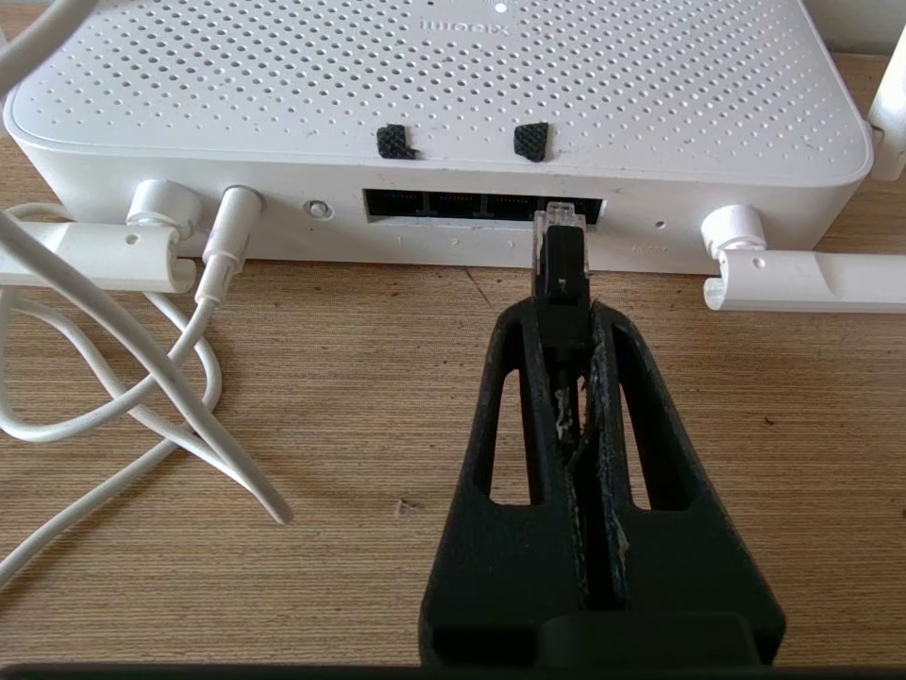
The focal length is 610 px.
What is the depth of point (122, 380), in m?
0.139
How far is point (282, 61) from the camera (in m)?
0.148
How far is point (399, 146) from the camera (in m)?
0.136
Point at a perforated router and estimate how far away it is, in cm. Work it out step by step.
Location: (201, 93)
Edges: (14, 136), (870, 136)
Span in the image = 870 − 14 = 856 px
True span ≈ 19.9 cm
Depth = focal length × true span ÷ span in the image = 610 × 19.9 ÷ 856 = 14.2 cm
